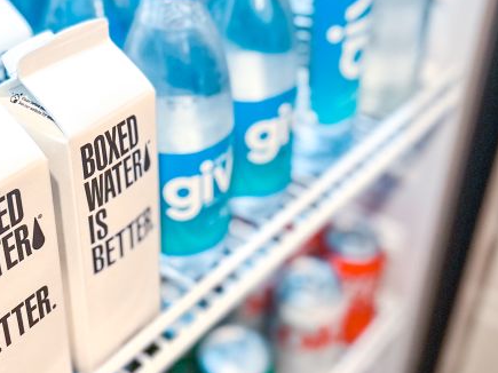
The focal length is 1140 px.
Is it the red soda can at <356, 270> or the clear plastic water bottle at <184, 88> that's farther from the camera? Answer: red soda can
Is the white wire shelf rack at <211, 298> nearer to the camera than pixel <365, 350>, or the other way round? Answer: white wire shelf rack at <211, 298>
Is pixel <445, 132> less than 2.2 m from the camera? Answer: yes
How much distance separates the camera from pixel <459, 45>? Answer in m. No need to be exact. Answer: 0.89
Based on this photo, what's the distance between pixel <459, 45> and the red soda can at <356, 270>? Answer in m. No need to be exact. Answer: 0.21
If I'm looking through this camera, how far away is pixel <332, 290>? Answer in m. No need to be exact. Answer: 0.95
